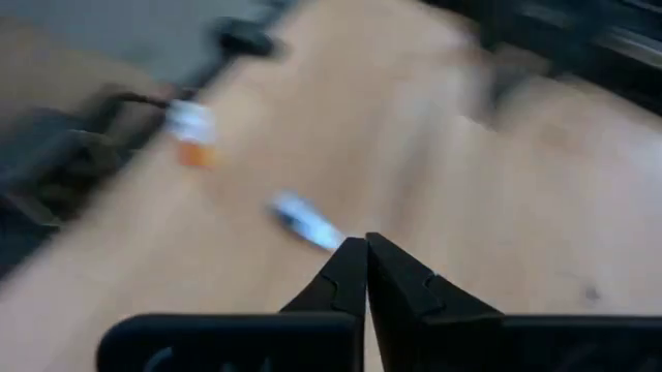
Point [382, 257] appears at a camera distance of 3 inches.
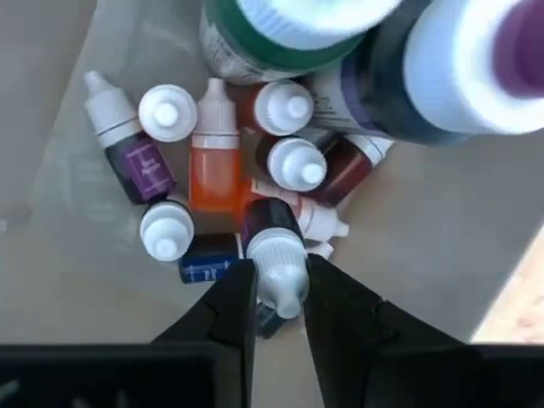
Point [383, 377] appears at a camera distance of 2 inches.
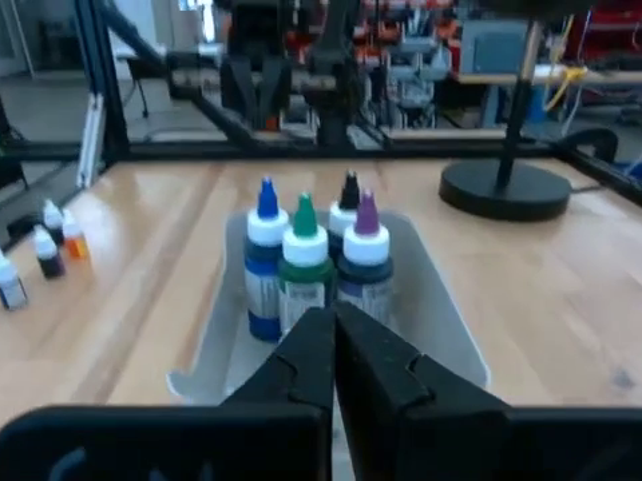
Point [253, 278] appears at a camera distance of 11 inches.
